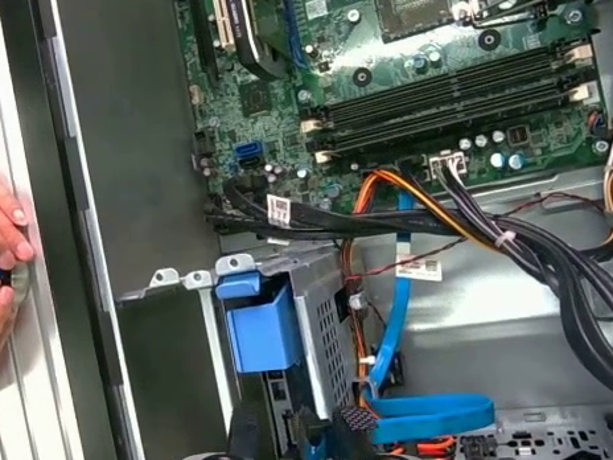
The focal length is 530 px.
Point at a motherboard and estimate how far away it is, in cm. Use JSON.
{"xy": [362, 37], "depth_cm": 32.6}
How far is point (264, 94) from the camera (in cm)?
35.1
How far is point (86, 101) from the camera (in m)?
0.244
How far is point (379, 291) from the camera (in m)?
0.334
